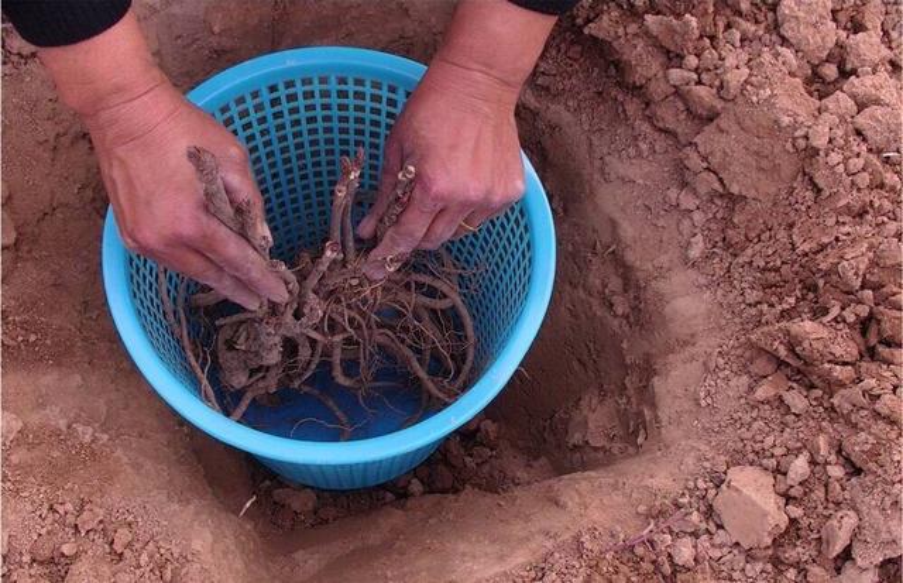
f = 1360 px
[INFO] line length the small rock seen at (751, 507) to the basket rim seen at (364, 445): 26.3cm.
[INFO] the basket rim depth estimate: 91.1cm.
[INFO] dist pixel (58, 266) to pixel (761, 261): 52.7cm.
[INFO] real distance pixel (672, 222) to pixel (134, 490): 44.6cm.
[INFO] depth reading for the small rock seen at (751, 507): 91.4cm.
[INFO] pixel (761, 261) z distance from camera: 100.5cm.
